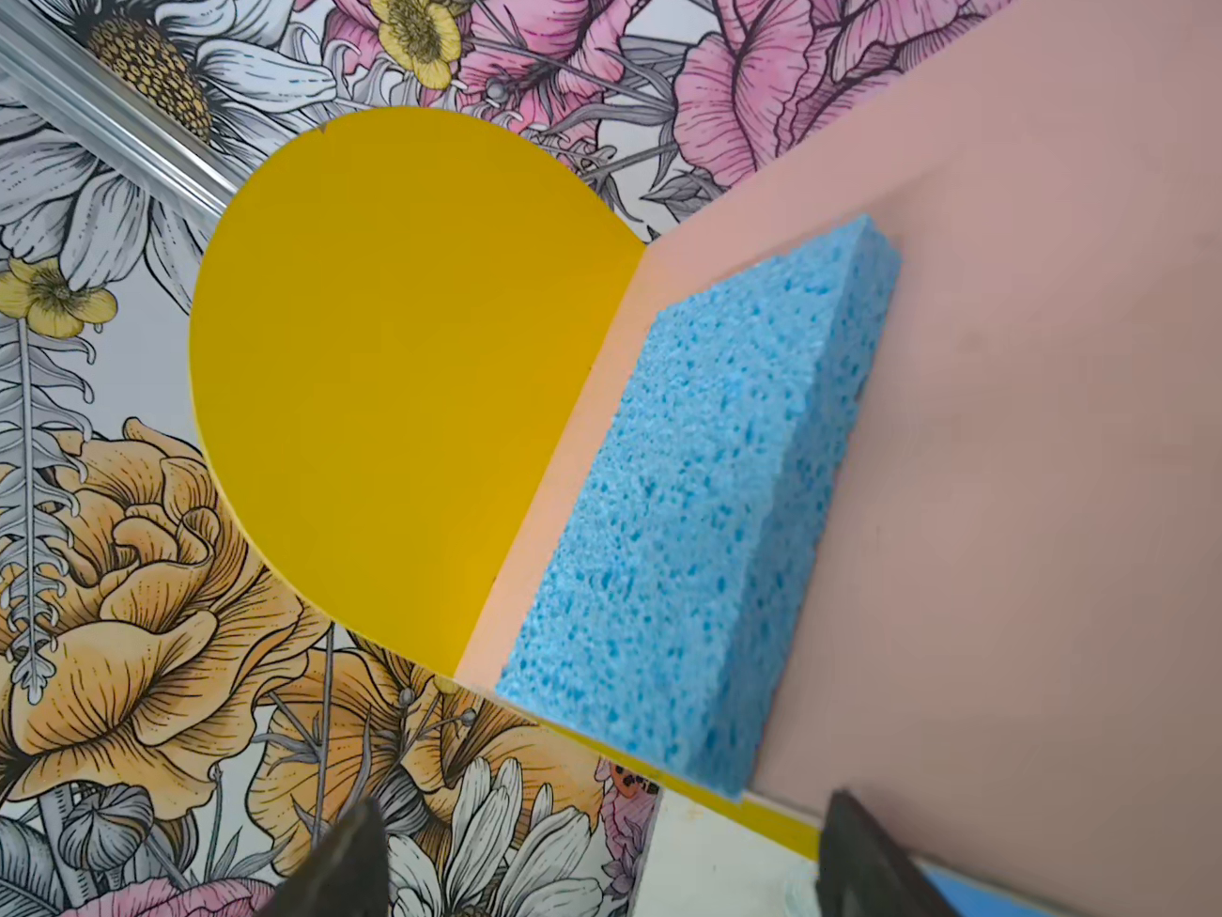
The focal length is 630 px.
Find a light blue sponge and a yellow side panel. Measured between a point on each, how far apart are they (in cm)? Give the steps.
Light blue sponge: at (693, 508), depth ≈ 14.0 cm
Yellow side panel: at (383, 381), depth ≈ 22.3 cm
Gap in the image plane ≈ 10.4 cm
Depth gap = 22.3 - 14.0 = 8.3 cm
Distance = √(gap in the image plane² + depth gap²) = √(10.4² + 8.3²) = 13.3 cm
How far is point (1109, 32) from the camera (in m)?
0.123
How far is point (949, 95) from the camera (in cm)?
15.5
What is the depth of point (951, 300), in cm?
12.6
